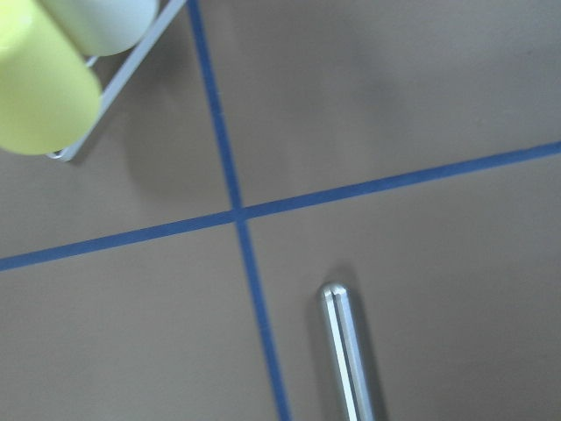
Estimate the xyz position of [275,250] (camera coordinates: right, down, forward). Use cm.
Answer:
(-0.4, 3.0, 32.5)

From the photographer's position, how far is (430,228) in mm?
322

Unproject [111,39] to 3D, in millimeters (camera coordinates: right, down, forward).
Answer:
(-104, -107, 250)

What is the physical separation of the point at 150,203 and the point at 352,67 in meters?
0.198

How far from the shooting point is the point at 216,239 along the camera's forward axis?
327 mm

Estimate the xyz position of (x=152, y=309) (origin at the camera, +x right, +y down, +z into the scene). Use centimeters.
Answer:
(-10.2, 7.7, 32.6)

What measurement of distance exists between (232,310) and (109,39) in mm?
209

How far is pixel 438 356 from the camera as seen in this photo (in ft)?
1.039

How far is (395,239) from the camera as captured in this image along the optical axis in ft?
1.058

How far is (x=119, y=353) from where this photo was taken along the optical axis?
326mm

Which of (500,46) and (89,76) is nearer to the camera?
(89,76)

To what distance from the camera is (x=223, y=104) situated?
33.3cm

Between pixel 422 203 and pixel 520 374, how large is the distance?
15.1 cm

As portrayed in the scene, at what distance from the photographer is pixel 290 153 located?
32.9 centimetres

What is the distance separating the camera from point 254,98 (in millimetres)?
332

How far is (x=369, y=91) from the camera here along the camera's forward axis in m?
0.329

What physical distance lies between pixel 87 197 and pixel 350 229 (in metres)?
0.215

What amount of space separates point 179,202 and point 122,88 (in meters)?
0.106

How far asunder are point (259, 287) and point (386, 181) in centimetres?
13.1

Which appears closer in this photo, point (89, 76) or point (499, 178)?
point (89, 76)
